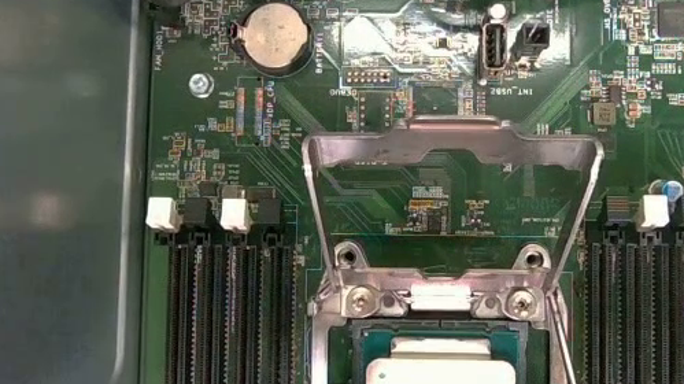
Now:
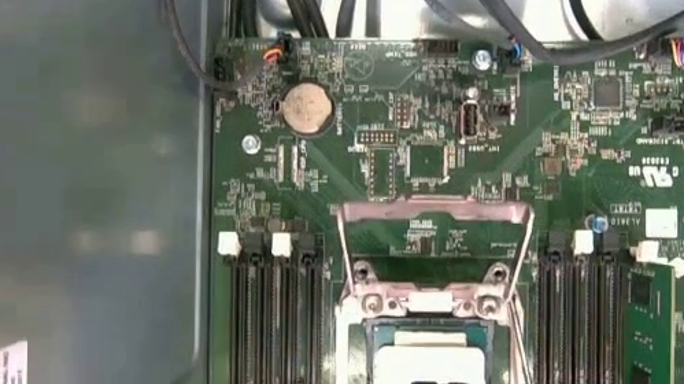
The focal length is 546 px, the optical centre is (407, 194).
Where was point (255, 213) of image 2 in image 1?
[205, 177]
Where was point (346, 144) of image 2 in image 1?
[327, 86]
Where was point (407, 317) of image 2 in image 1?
[409, 318]
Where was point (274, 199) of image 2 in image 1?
[231, 159]
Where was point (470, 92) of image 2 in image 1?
[495, 10]
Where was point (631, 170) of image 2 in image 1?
out of view
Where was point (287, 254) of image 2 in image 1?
[242, 227]
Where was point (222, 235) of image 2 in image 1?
[153, 201]
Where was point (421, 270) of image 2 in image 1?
[428, 255]
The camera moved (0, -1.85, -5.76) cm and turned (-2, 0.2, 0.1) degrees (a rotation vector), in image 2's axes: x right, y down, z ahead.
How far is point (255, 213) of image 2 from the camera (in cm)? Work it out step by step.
Match in image 1: (205, 177)
Lens distortion: small
Corrected for the turn = (205, 177) rotated by (2, -0.2, -0.1) degrees = (202, 158)
Disparity in y = 158 − 213 = -55 px
Pixels from centre = 158 − 194 = -36 px
Depth = (focal length × move down − pixels from centre × move ahead) ÷ disparity = (546 × (-1.85) − (-36) × (-5.76)) ÷ (-55) = (-1010.1 − 207.36) ÷ (-55) = -1217.46 ÷ (-55) = 22.1 cm
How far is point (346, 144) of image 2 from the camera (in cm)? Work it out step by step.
Match in image 1: (327, 86)
Lens distortion: small
Corrected for the turn = (327, 86) rotated by (2, -0.2, -0.1) degrees = (324, 66)
Disparity in y = 66 − 144 = -78 px
Pixels from centre = 66 − 194 = -128 px
Depth = (focal length × move down − pixels from centre × move ahead) ÷ disparity = (546 × (-1.85) − (-128) × (-5.76)) ÷ (-78) = (-1010.1 − 737.28) ÷ (-78) = -1747.38 ÷ (-78) = 22.4 cm
